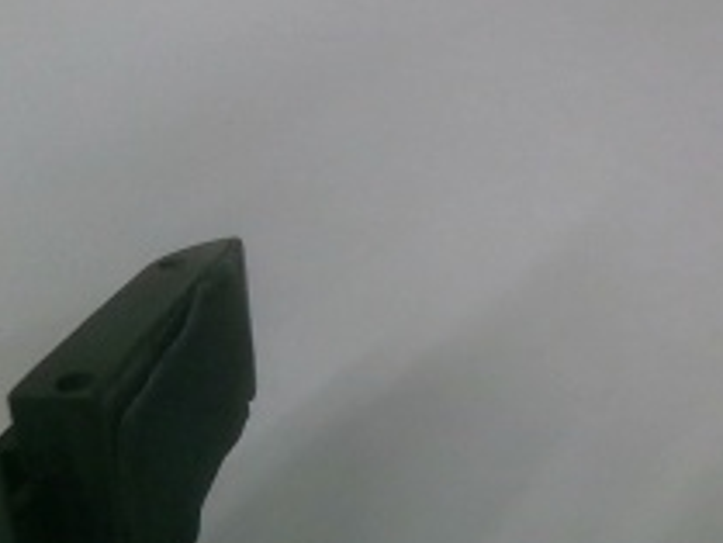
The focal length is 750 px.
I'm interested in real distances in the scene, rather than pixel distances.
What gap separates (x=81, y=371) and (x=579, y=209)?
115 mm

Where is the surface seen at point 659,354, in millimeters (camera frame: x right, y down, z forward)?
(58, 16, 141)

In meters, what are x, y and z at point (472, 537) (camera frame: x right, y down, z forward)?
(0.018, 0.043, 0.123)

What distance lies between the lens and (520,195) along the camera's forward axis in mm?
159

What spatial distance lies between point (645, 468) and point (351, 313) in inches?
2.37

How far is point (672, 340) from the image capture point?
143 millimetres

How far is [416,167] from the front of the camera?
6.35 inches

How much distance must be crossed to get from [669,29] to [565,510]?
13.2 centimetres

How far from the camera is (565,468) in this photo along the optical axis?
12.9 centimetres

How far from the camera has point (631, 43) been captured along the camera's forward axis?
0.18 meters

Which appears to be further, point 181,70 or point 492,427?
point 181,70

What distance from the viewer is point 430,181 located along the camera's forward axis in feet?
0.52

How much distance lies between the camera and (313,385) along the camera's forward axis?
0.14 metres

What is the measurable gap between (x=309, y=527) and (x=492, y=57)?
0.12m

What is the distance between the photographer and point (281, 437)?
0.13m

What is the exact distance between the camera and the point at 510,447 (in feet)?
0.43

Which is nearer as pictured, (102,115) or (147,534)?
(147,534)

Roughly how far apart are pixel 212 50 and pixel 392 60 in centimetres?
4.1

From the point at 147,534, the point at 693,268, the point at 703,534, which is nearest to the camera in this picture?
the point at 147,534

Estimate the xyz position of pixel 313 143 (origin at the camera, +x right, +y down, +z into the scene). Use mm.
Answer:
(-10, -28, 163)

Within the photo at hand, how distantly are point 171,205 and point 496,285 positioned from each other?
0.07 metres

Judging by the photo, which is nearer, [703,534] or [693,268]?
[703,534]

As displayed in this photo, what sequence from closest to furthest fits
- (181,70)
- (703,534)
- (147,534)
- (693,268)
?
1. (147,534)
2. (703,534)
3. (693,268)
4. (181,70)
